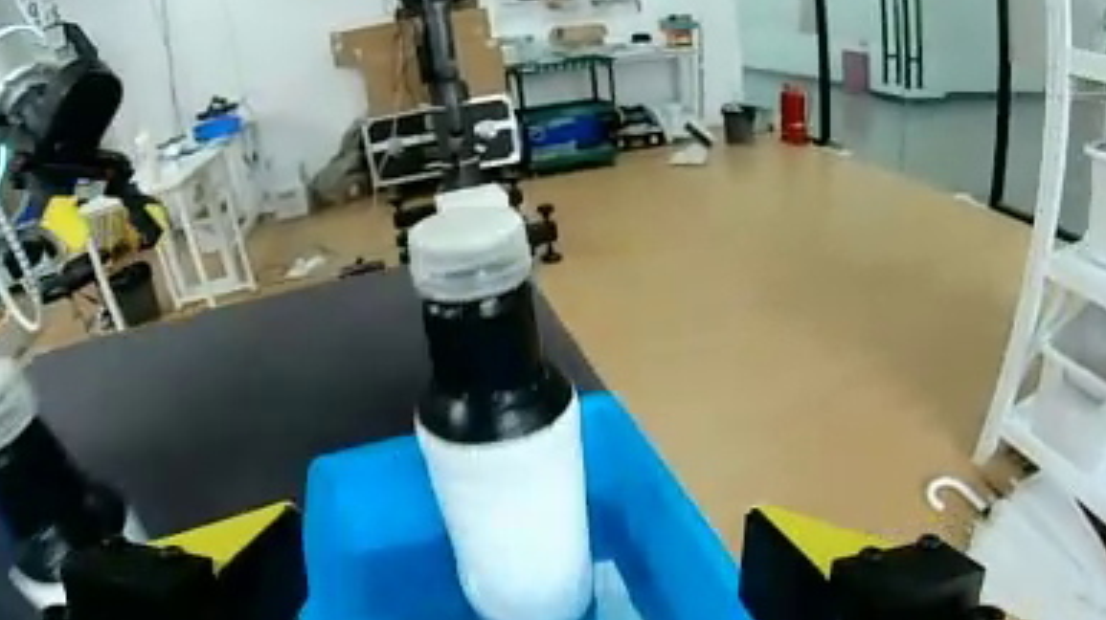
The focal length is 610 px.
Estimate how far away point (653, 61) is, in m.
4.448
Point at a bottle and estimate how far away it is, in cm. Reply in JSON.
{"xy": [498, 414], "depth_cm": 20.9}
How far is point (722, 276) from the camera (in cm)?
234.6
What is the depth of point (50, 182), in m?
0.327
